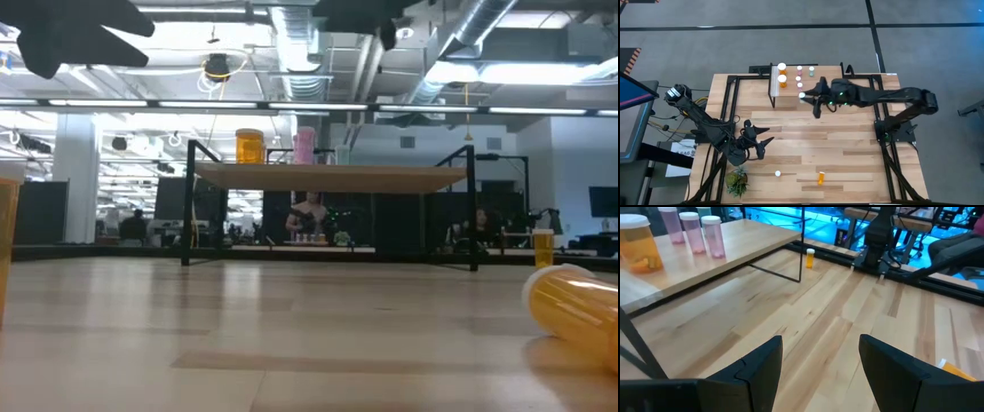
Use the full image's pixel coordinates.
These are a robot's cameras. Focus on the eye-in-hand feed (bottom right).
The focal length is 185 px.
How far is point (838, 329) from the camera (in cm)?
41.5
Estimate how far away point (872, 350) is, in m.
0.089
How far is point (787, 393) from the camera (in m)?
0.287
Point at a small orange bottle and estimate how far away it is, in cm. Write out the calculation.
Position in the image: (810, 258)
Opposite edges: (809, 268), (811, 248)
Size in the image = √((811 - 809)² + (268 - 248)²) = 20 px
Real size ≈ 6.7 cm
Distance from the camera = focal length · real size / size in the image = 185 · 6.7 / 20 = 62.0 cm
